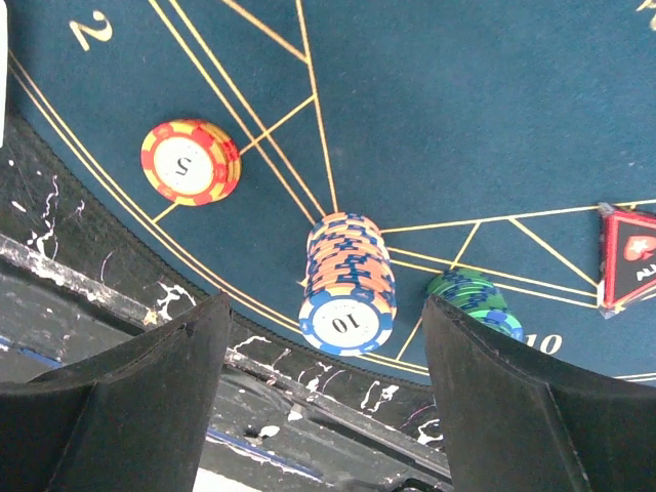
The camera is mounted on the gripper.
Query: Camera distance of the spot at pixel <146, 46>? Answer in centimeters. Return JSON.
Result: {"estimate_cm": 16.6}
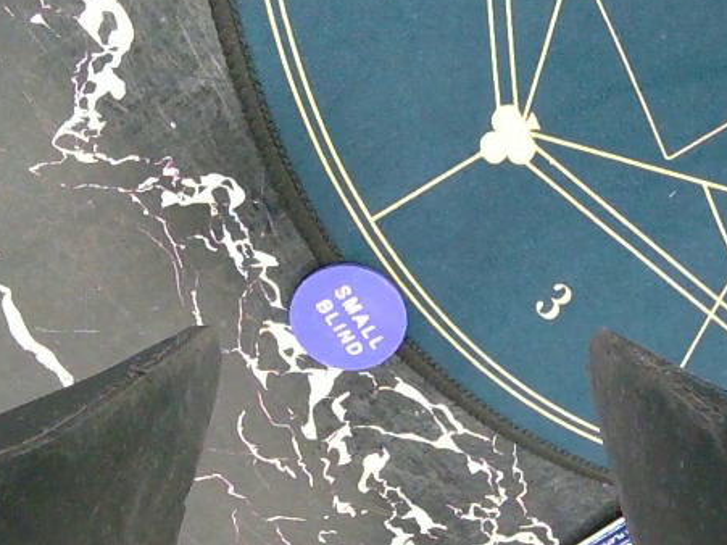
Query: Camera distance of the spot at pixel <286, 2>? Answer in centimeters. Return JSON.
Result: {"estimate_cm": 22.6}
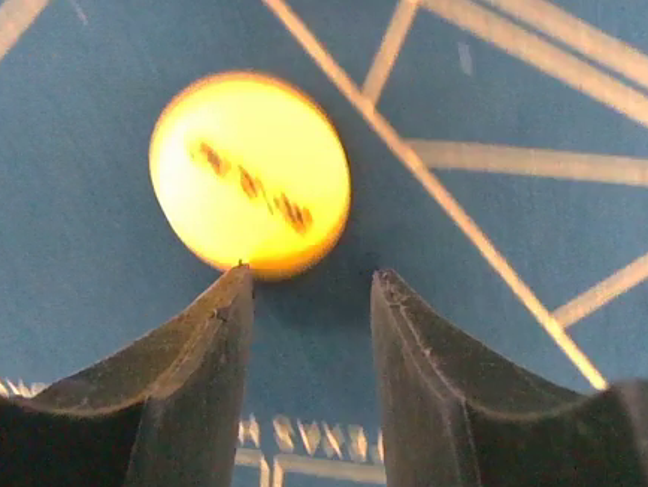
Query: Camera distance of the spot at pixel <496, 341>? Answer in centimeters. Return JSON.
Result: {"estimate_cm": 15.1}
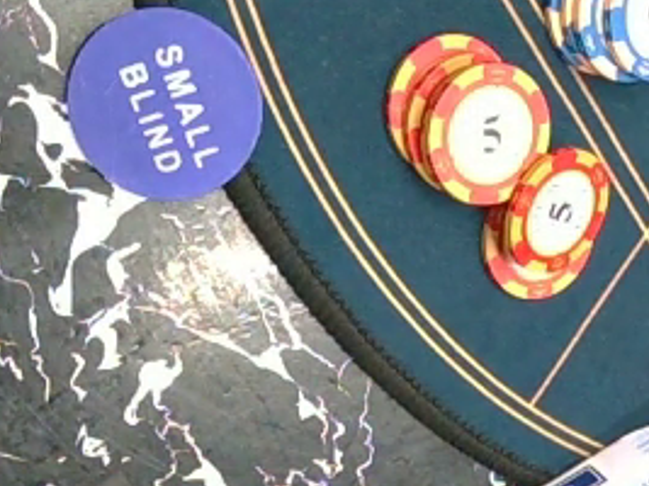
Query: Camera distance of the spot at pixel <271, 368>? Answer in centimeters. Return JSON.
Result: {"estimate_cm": 28.7}
